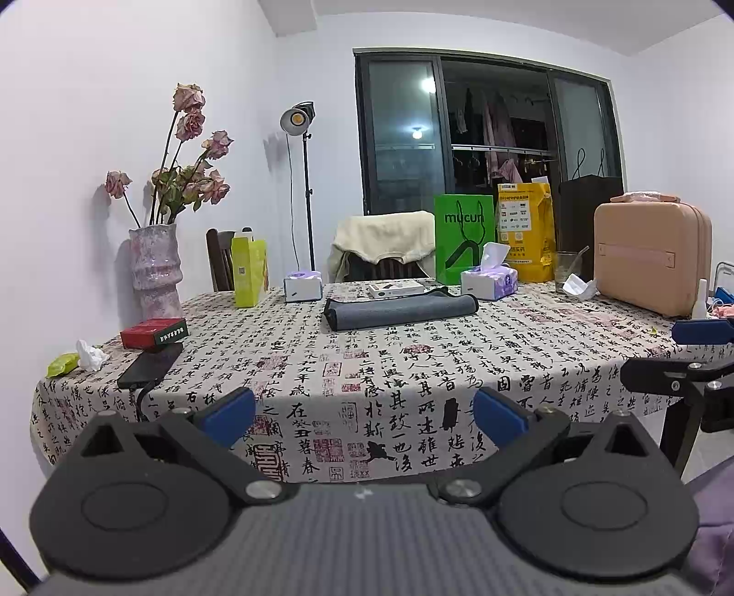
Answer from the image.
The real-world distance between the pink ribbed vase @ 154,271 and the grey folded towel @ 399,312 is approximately 57.3 cm.
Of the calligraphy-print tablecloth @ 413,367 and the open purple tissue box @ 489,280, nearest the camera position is the calligraphy-print tablecloth.
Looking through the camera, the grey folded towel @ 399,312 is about 64.2 cm away.
